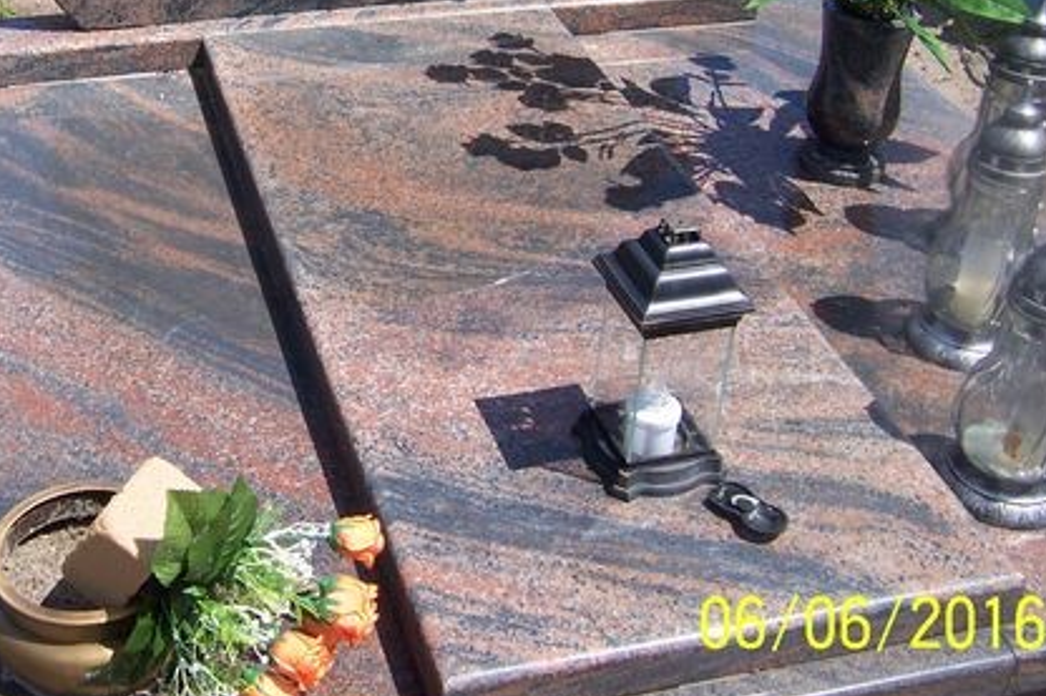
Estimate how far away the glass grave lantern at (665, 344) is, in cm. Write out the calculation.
Edge pixels: (672, 223), (646, 498)
True size: about 30.6 cm
Apparent size = sqrt((672 - 646)^2 + (498 - 223)^2) = 276 px
Focal length: about 1530 px
Distance = focal length * true size / apparent size = 1530 * 30.6 / 276 = 169.6 cm
